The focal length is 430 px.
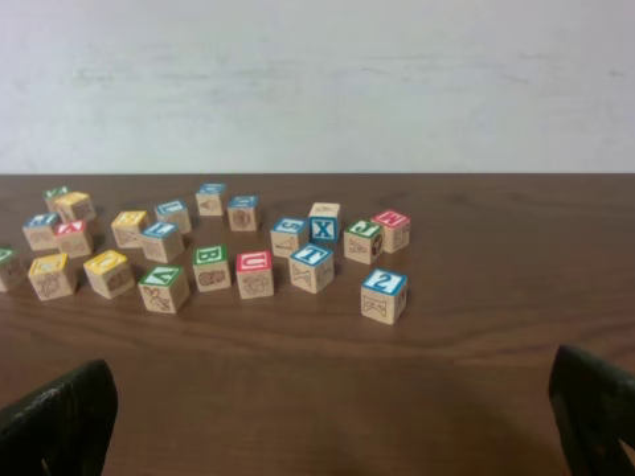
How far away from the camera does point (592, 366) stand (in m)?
0.080

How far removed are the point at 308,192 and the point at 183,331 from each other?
27.5 cm

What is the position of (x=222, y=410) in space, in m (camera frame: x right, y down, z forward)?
(-0.063, 0.116, 0.288)

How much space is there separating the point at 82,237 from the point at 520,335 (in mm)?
430

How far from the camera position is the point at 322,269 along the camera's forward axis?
0.381m

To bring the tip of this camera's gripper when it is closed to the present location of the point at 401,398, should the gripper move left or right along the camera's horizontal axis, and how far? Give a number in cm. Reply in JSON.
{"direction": "right", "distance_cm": 5.6}

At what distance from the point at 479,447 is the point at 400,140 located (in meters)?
0.419

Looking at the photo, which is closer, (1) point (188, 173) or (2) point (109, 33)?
(2) point (109, 33)

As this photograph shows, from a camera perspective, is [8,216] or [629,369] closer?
[629,369]

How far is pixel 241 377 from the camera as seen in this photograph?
311 mm

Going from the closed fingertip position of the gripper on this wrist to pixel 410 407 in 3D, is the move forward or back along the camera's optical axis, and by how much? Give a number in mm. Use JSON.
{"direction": "forward", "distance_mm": 186}

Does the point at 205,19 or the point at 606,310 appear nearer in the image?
the point at 606,310

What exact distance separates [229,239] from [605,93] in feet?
1.603

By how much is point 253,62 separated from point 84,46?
0.764 ft

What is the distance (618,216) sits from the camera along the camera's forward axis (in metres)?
0.477

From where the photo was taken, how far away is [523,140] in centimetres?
56.3

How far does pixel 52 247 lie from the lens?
0.479m

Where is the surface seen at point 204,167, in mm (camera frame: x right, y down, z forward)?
(-169, -106, 644)

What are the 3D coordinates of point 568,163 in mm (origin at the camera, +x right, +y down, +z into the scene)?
(339, -101, 571)

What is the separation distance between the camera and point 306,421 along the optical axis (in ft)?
0.911

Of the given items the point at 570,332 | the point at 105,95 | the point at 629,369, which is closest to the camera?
the point at 629,369

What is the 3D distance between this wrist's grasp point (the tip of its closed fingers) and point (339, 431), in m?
0.196

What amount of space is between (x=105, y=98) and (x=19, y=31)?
0.434 feet

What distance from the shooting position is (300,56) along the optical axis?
0.545 meters

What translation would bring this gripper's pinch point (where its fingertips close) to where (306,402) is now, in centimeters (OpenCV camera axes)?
(-0.8, 7.7, 19.5)

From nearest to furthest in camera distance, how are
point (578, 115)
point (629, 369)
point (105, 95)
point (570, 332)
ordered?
1. point (629, 369)
2. point (570, 332)
3. point (578, 115)
4. point (105, 95)

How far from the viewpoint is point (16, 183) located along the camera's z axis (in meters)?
0.656
